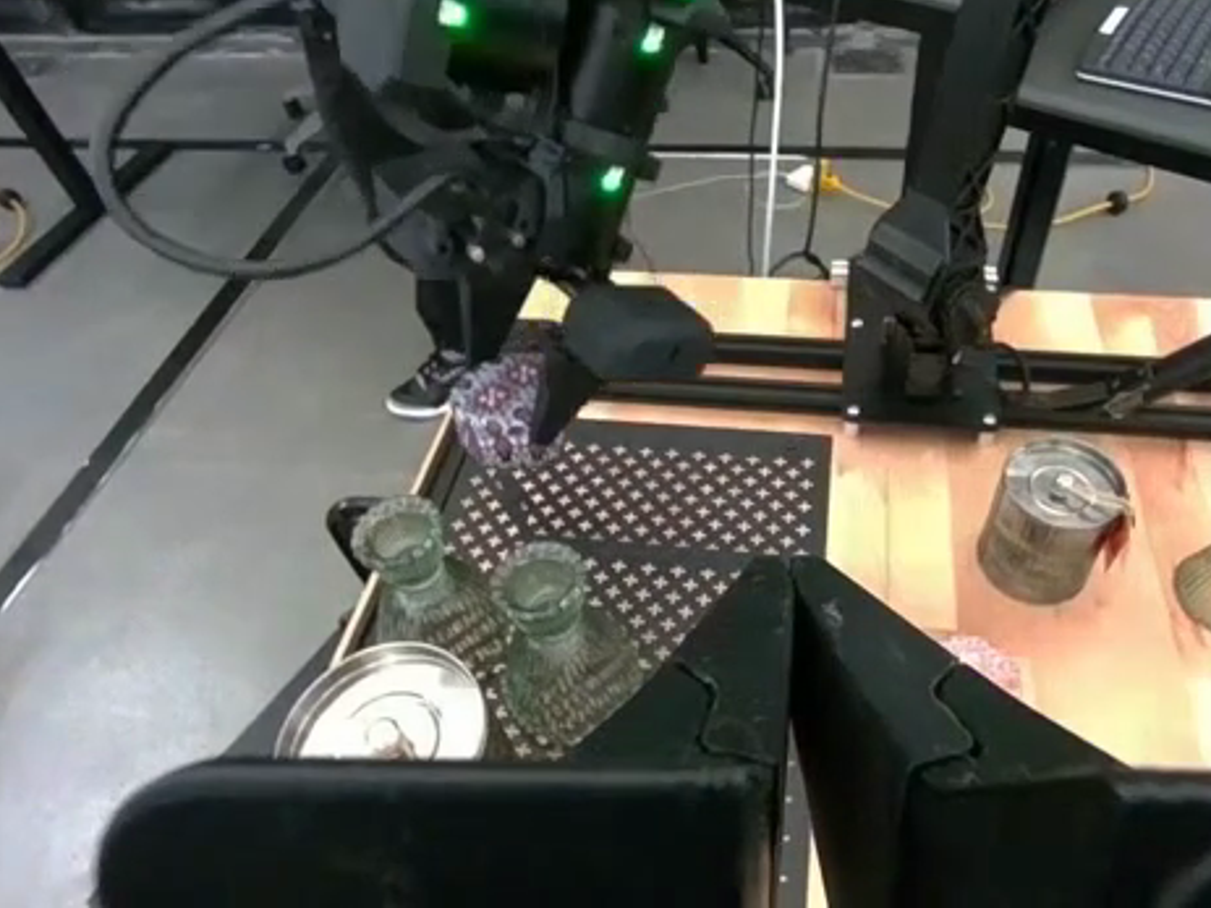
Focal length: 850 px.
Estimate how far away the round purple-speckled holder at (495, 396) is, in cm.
46.4
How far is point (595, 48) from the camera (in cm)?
33.2
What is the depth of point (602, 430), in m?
0.517
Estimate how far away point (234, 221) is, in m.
2.441
